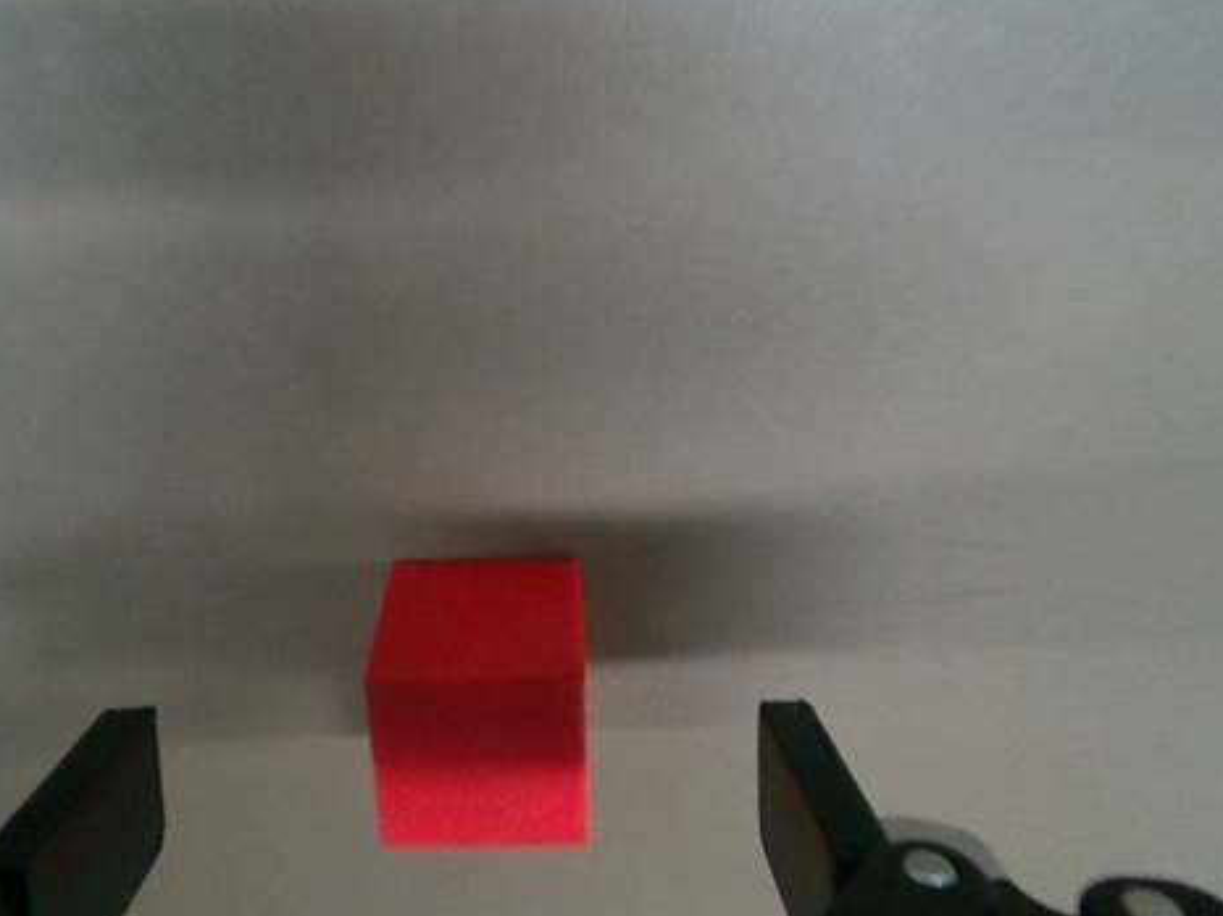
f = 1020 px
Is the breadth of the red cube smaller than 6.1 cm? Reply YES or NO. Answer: YES
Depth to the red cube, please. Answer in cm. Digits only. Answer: 15.6
